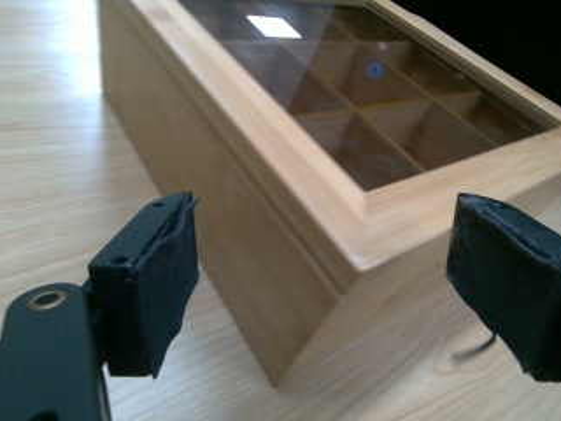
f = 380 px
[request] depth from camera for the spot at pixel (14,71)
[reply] Close to 25.7cm.
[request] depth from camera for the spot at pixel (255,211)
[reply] Close to 13.9cm.
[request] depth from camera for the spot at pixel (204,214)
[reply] Close to 17.6cm.
